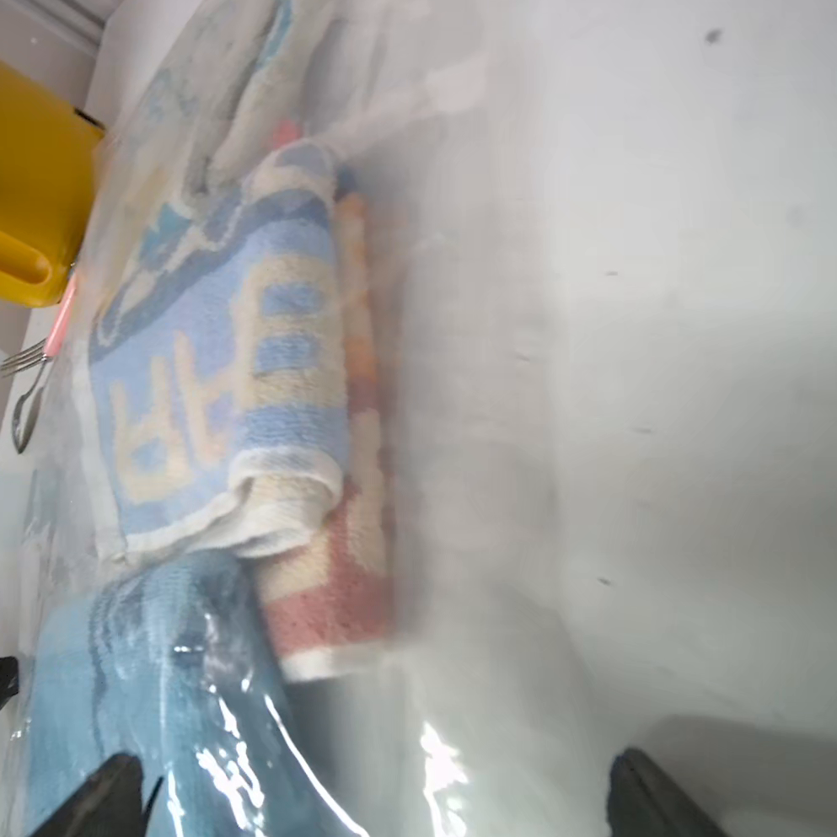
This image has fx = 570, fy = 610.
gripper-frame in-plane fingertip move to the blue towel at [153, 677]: 5.8cm left / 2.4cm down
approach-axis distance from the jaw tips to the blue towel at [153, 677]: 4.4cm
